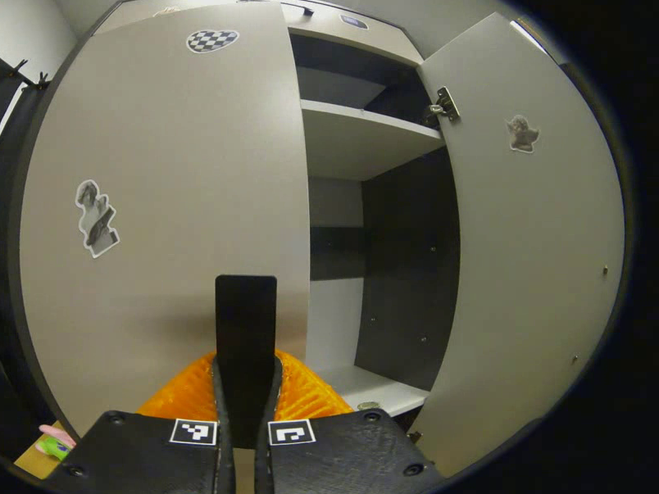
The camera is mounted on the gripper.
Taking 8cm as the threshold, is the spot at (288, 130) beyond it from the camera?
yes

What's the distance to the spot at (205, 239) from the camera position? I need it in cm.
16.1

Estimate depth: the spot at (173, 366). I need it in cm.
14.8

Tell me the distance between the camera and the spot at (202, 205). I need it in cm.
16.1

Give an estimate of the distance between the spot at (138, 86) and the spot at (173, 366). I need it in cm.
26.6

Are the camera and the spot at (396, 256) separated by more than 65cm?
no

